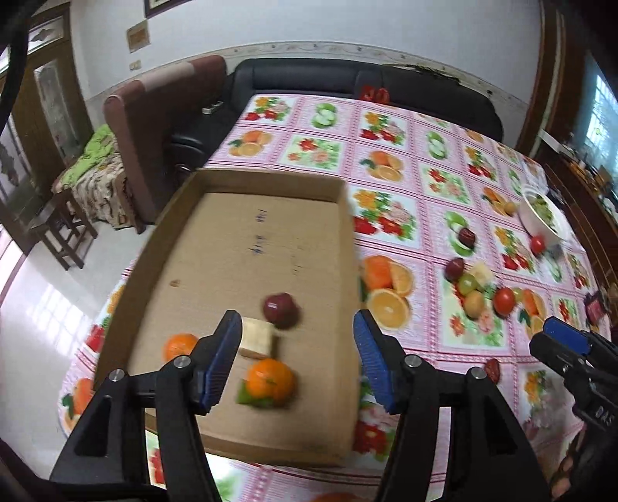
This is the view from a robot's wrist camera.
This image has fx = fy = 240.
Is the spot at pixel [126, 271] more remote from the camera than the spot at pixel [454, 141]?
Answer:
no
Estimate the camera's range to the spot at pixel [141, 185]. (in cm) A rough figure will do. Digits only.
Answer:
112
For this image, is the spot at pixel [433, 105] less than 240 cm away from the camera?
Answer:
yes
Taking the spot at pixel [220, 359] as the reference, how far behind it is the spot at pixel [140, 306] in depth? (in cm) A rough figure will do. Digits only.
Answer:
12
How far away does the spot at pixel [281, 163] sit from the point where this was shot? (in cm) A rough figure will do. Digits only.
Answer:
37
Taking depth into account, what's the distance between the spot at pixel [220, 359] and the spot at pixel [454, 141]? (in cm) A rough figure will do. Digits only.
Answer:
59
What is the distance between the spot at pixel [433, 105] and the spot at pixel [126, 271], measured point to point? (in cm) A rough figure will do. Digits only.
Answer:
160
